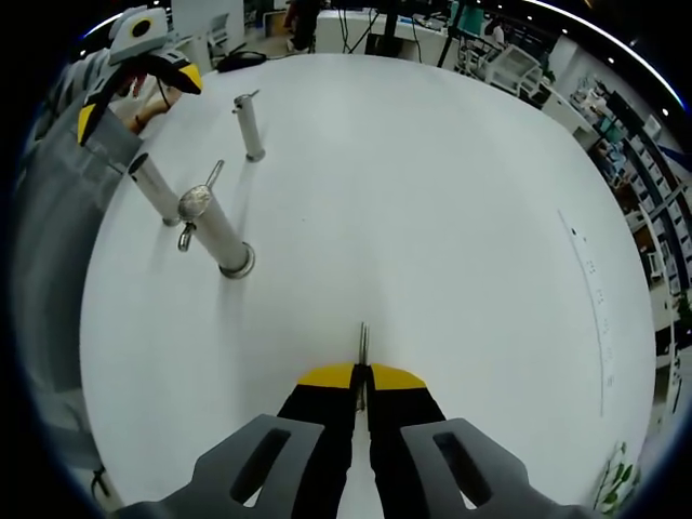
Work out how far the point at 480,375 is from the camera's viewpoint. No need to be exact.
The depth is 12 centimeters.
I want to know how far the thin cotter pin at 364,344 is from the camera. No need to be exact.
That's 12 centimeters.
Is the point at 360,298 nearer than 10 centimeters to the camera or not?
No.
how far is the thin cotter pin at 364,344 from the point at 170,250 in real life
No need to be exact.
It's about 16 centimeters.
Farther one, the point at 364,98 or the point at 435,318?
The point at 364,98 is the farther one.
Depth reading at the point at 170,250? No need to be exact.
Estimated at 13 centimeters.
